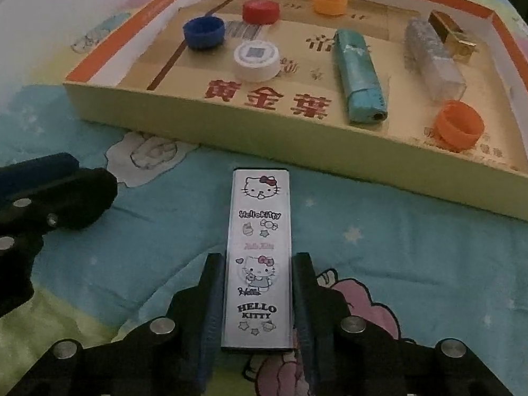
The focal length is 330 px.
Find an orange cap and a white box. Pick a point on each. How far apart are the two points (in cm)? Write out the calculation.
Orange cap: at (459, 124), depth ≈ 16.9 cm
White box: at (259, 316), depth ≈ 10.7 cm
Gap in the image plane ≈ 14.4 cm
Depth gap = 16.9 - 10.7 = 6.2 cm
Total distance = √(gap in the image plane² + depth gap²) = √(14.4² + 6.2²) = 15.7 cm
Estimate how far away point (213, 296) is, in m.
0.094
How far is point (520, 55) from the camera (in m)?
0.186
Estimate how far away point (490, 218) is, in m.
0.138
